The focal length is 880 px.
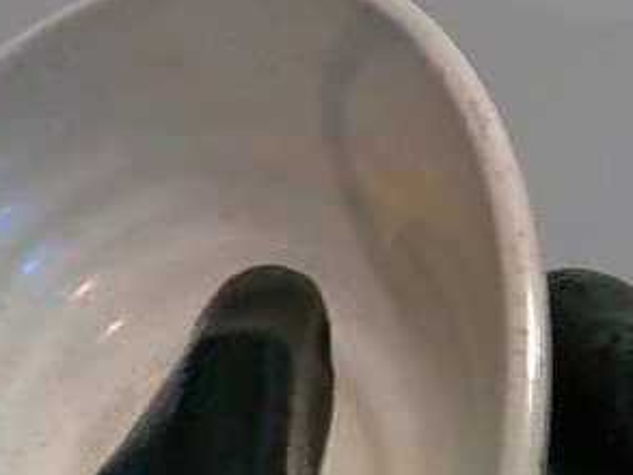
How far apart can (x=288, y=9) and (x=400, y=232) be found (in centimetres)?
3.8

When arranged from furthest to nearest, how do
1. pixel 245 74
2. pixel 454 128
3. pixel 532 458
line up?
pixel 245 74 → pixel 454 128 → pixel 532 458

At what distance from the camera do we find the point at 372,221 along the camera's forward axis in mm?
138

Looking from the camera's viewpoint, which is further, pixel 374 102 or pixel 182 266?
pixel 182 266

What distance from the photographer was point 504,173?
87 millimetres

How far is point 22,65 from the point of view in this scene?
0.169 metres

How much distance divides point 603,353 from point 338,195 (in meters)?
0.075

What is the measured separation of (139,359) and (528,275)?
0.373 feet

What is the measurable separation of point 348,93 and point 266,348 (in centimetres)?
6.3

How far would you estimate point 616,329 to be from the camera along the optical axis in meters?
0.077

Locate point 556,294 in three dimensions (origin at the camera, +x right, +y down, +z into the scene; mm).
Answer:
(24, 6, 87)

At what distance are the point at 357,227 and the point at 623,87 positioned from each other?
0.057 metres

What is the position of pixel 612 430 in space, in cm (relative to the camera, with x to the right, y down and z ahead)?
(2.4, 1.6, 7.0)

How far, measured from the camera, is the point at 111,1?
0.155 m

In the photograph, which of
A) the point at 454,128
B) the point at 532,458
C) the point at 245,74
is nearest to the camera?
the point at 532,458

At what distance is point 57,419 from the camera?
180 mm

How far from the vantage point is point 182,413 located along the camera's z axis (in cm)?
7.3

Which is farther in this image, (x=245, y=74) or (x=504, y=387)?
(x=245, y=74)

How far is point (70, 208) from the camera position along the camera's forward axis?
0.182m

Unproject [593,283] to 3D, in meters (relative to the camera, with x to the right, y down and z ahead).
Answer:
(0.028, 0.005, 0.088)

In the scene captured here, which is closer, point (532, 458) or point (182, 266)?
point (532, 458)

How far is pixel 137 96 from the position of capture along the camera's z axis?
6.56 inches

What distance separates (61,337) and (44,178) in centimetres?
3.3
